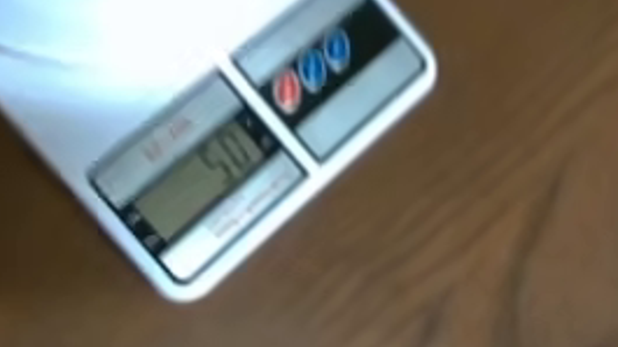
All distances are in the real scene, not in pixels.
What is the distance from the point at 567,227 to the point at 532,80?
0.223ft

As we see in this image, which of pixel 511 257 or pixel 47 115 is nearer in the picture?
pixel 47 115

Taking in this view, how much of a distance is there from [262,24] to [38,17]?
0.09 meters

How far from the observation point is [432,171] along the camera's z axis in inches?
12.87

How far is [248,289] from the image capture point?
0.29m

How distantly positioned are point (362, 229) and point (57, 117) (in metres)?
0.13

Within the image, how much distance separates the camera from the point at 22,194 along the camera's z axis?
28.3 centimetres

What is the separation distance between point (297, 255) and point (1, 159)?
12.1 cm

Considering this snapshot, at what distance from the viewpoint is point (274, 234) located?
0.993ft

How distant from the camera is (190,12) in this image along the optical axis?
29.4 cm

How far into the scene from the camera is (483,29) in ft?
1.15

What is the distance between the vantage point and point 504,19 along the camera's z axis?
356mm

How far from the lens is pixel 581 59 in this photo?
36.0cm

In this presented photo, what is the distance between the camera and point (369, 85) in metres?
0.31

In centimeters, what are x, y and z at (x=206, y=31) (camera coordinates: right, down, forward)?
(-4.1, -5.6, 29.5)

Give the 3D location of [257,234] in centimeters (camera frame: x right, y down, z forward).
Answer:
(-2.0, 2.3, 28.7)

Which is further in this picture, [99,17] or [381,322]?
[381,322]

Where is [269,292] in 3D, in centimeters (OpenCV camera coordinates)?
(-1.6, 4.6, 29.6)

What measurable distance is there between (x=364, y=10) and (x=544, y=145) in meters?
0.10

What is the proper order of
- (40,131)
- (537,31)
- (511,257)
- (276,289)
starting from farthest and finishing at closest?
(537,31) > (511,257) > (276,289) > (40,131)

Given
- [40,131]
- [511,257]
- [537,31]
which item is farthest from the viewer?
[537,31]

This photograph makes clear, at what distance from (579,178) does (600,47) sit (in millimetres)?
67
